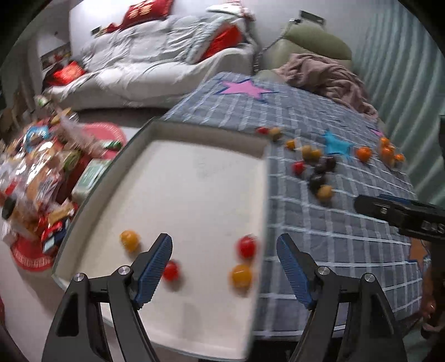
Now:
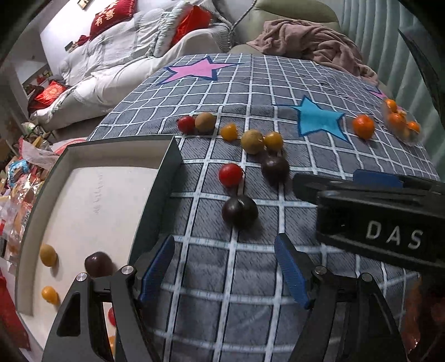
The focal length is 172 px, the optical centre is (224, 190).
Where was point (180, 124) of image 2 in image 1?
[259, 132]
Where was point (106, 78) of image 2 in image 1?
[133, 72]
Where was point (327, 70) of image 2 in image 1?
[340, 108]
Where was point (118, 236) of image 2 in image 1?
[231, 193]
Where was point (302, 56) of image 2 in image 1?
[317, 89]
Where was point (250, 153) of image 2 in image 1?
[305, 158]
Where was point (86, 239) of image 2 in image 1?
[194, 194]
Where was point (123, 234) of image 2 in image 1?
[235, 192]
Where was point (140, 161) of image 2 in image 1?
[235, 148]
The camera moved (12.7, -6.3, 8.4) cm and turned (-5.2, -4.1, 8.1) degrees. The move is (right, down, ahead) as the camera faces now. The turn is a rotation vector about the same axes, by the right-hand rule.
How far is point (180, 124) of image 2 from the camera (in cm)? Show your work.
Same point in image 1: (259, 132)
Lens distortion: too large to triangulate
Depth by eye ≈ 20.3 cm
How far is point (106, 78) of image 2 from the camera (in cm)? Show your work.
Same point in image 1: (133, 72)
Lens distortion: too large to triangulate
Depth by eye ≈ 86.6 cm
